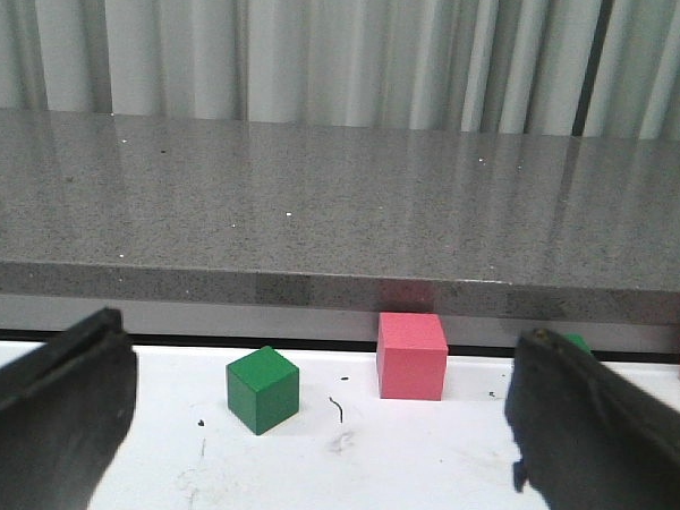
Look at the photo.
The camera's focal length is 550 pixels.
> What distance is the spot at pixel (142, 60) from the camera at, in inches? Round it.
41 inches.
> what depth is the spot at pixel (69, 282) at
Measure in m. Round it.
0.57 metres.
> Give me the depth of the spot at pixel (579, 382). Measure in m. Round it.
0.08 metres.
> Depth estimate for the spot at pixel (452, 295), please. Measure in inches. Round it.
23 inches.
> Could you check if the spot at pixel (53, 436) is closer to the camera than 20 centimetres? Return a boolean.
True
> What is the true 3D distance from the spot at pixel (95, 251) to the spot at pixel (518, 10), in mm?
856 millimetres.
